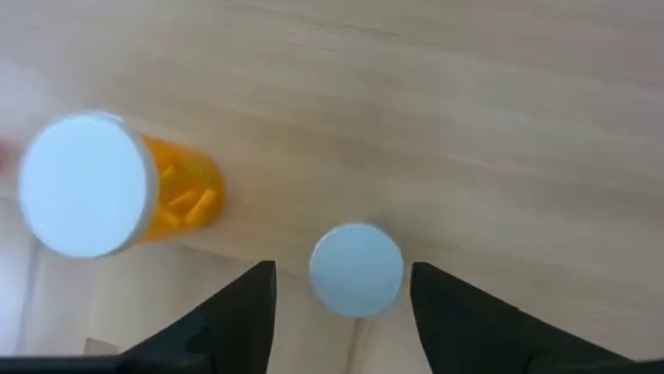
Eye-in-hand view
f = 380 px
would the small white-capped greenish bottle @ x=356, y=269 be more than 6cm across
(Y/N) N
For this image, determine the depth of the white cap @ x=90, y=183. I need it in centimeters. 11.2
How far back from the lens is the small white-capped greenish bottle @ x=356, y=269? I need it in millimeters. 106
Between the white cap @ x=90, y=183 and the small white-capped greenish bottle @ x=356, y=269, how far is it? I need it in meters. 0.082
